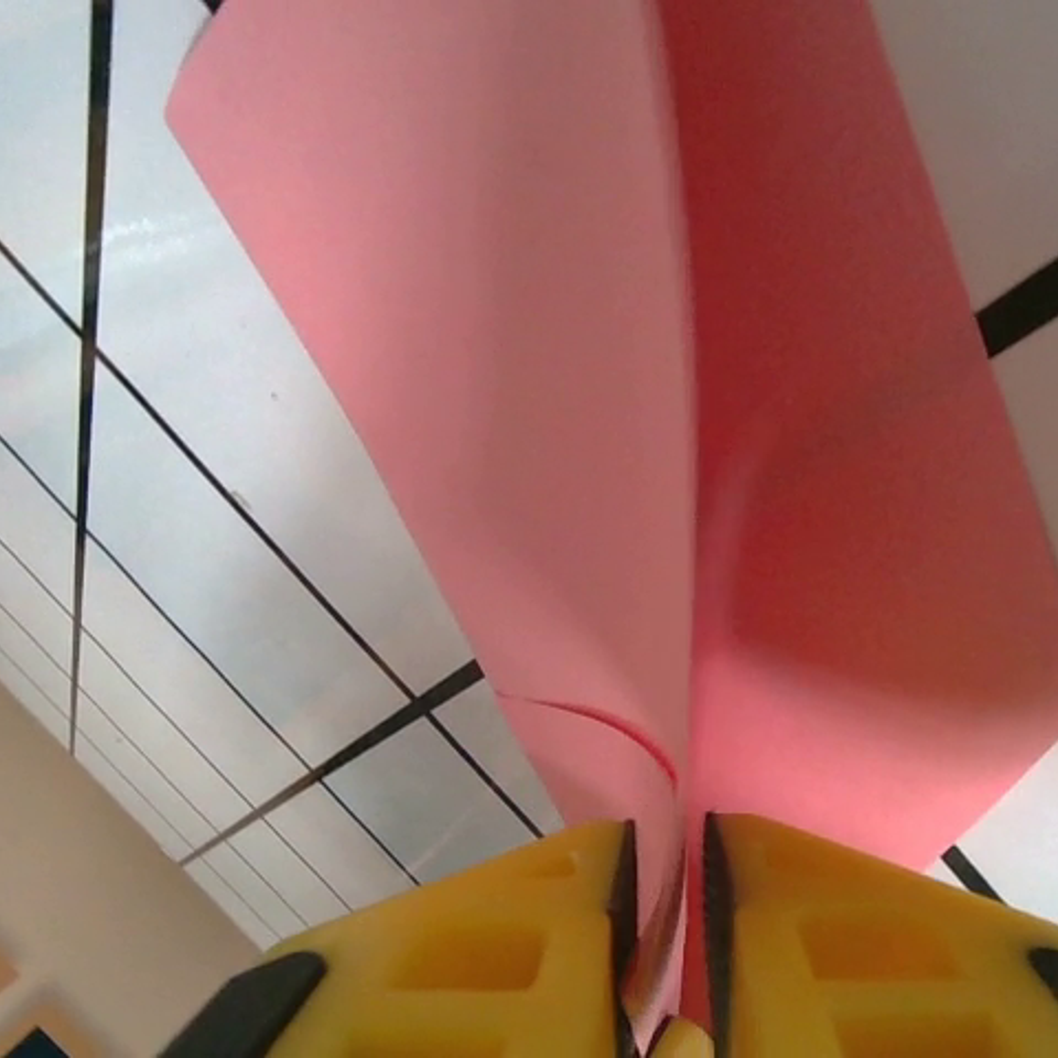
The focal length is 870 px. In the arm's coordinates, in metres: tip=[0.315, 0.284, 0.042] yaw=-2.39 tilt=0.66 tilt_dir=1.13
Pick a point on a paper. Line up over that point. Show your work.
Paper: at (611, 270)
Going straight down, the gripper lands at: (775, 720)
Offset right in the picture: about -0.023 m
Offset up in the picture: about 0.052 m
Picture right, in the arm's axes = (cos(yaw), sin(yaw)) = (cos(-2.39), sin(-2.39)) = (-0.731, -0.683)
Picture up, in the arm's axes = (-sin(yaw), cos(yaw)) = (0.683, -0.731)
Move = offset right * picture right + offset up * picture up = -0.023 * (-0.731, -0.683) + 0.052 * (0.683, -0.731) = (0.052, -0.022) m
Target = tip + move = (0.315, 0.284) + (0.052, -0.022) = (0.367, 0.262) m
Distance to move = sqrt(0.052^2 + (-0.022)^2) = 0.056 m
Already lined up (within 0.02 m)? 0.056 >= 0.02, so no
